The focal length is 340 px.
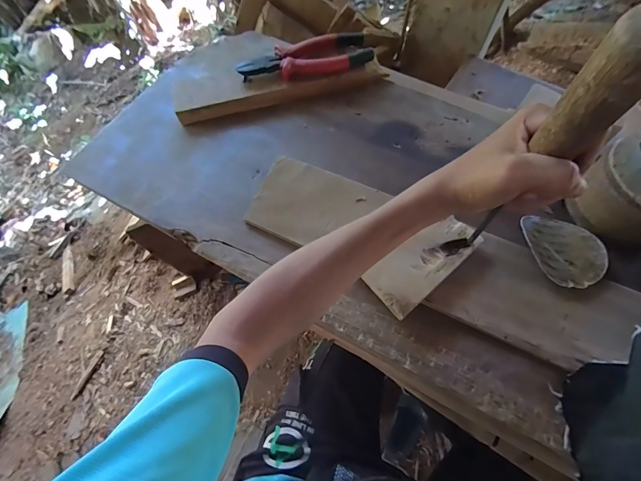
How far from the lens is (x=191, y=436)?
19.7 centimetres

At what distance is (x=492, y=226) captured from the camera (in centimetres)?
39.9

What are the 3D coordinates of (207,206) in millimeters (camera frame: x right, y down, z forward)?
(-144, -43, 434)

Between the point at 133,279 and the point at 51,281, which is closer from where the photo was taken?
the point at 133,279

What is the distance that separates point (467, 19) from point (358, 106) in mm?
320

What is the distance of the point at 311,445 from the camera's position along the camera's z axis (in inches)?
16.89

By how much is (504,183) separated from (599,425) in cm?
25.8

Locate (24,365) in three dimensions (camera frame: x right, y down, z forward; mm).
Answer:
(-1098, 462, 1272)

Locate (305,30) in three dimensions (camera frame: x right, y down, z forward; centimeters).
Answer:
(-2.7, -37.2, 60.6)

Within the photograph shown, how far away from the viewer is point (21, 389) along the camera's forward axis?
47.03 inches

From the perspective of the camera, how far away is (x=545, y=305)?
0.346m

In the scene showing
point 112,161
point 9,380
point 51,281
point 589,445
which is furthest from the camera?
point 51,281

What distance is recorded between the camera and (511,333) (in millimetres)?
340

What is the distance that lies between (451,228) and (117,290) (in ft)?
4.571

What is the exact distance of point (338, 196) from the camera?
408mm

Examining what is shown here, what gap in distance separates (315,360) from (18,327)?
153.3 centimetres

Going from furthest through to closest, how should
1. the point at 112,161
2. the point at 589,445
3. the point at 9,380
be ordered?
the point at 9,380 → the point at 112,161 → the point at 589,445

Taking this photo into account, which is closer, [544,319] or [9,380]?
[544,319]

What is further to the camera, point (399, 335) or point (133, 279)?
point (133, 279)

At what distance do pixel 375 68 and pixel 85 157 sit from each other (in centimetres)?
42.4

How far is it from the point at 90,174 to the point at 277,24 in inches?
15.70

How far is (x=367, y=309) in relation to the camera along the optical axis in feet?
1.197

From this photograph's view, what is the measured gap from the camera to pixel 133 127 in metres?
0.484
